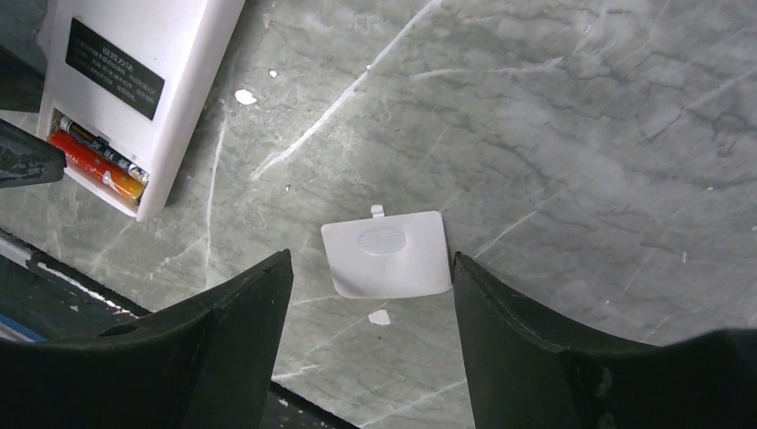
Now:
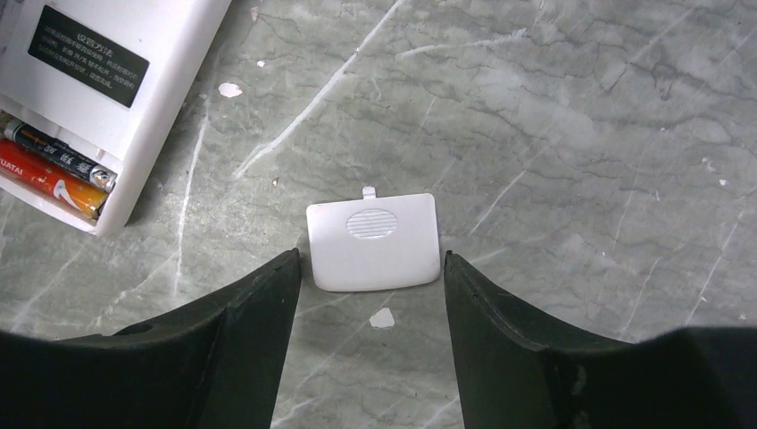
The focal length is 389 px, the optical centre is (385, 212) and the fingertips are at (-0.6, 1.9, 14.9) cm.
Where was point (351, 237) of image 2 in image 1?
[362, 253]
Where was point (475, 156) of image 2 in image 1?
[483, 190]
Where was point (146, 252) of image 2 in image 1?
[182, 230]
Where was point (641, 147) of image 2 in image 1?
[677, 205]
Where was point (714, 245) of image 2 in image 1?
[740, 315]
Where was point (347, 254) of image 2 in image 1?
[357, 267]
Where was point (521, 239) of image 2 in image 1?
[521, 274]
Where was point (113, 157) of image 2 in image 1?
[143, 161]
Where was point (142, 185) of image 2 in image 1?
[172, 180]
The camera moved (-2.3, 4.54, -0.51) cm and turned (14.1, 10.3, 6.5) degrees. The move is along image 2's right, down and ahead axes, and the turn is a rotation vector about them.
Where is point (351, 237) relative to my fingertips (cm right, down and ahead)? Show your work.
Same point in image 1: (362, 253)
Lens distortion: small
Corrected for the turn = (362, 253) rotated by (-14.1, -10.3, -6.5) degrees = (298, 364)
Parallax in y = 364 - 237 = 127 px
Pixels from centre = 364 - 212 = 152 px
Depth = (focal length * move down - pixels from centre * move ahead) / parallax = (389 * 4.54 - 152 * (-0.51)) / 127 = (1766.06 - (-77.52)) / 127 = 1843.58 / 127 = 14.5 cm
Right of the camera = (x - centre x) * depth / focal length = (351 - 385) * 14.5 / 389 = -1.3 cm
Down from the camera = (y - centre y) * depth / focal length = (237 - 212) * 14.5 / 389 = 0.9 cm
From the fingertips = (right, down, depth) - fingertips = (-1.3, 0.9, 14.5) - (-0.6, 1.9, 14.9) = (-0.7, -1.0, -0.4) cm
Between the fingers? maybe
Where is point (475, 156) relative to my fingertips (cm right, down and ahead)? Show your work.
Same point in image 1: (483, 190)
Lens distortion: small
Corrected for the turn = (483, 190) rotated by (-14.1, -10.3, -6.5) degrees = (414, 279)
Parallax in y = 279 - 156 = 123 px
Pixels from centre = 279 - 212 = 67 px
Depth = (focal length * move down - pixels from centre * move ahead) / parallax = (389 * 4.54 - 67 * (-0.51)) / 123 = (1766.06 - (-34.17)) / 123 = 1800.23 / 123 = 14.6 cm
Right of the camera = (x - centre x) * depth / focal length = (475 - 385) * 14.6 / 389 = 3.4 cm
Down from the camera = (y - centre y) * depth / focal length = (156 - 212) * 14.6 / 389 = -2.1 cm
From the fingertips = (right, down, depth) - fingertips = (3.4, -2.1, 14.6) - (-0.6, 1.9, 14.9) = (4.0, -4.0, -0.3) cm
Between the fingers? no
